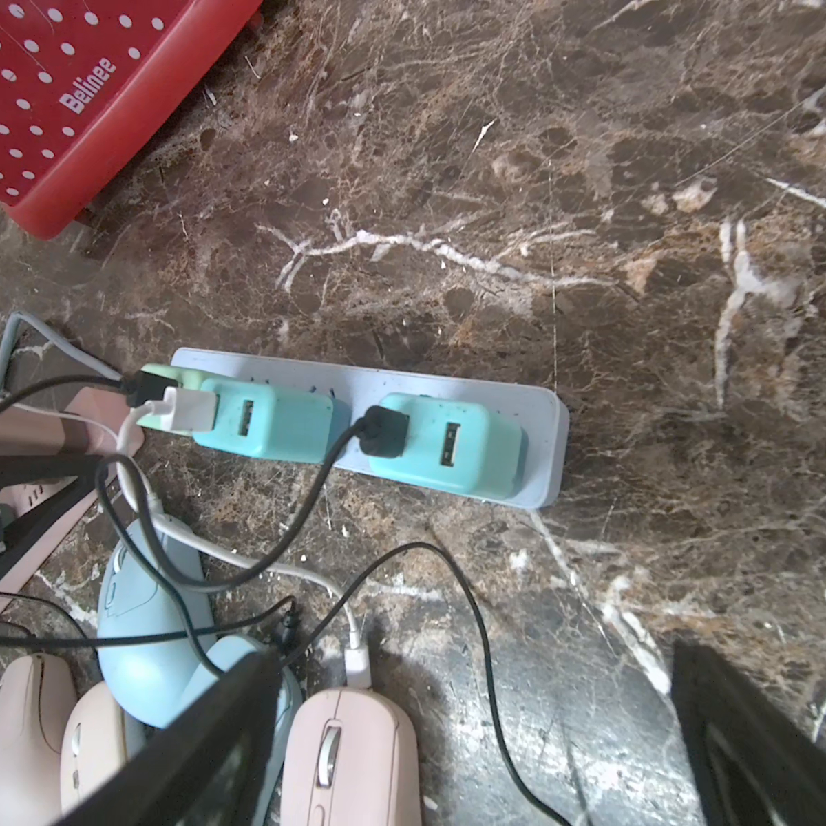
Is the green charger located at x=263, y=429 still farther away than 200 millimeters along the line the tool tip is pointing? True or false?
false
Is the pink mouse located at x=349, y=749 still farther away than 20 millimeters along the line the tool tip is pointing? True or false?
true
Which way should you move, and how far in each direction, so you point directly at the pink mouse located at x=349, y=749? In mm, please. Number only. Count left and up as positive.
[53, -111]
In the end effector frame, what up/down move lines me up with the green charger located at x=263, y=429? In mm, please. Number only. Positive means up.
6
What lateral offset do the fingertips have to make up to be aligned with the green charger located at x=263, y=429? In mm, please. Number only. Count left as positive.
79
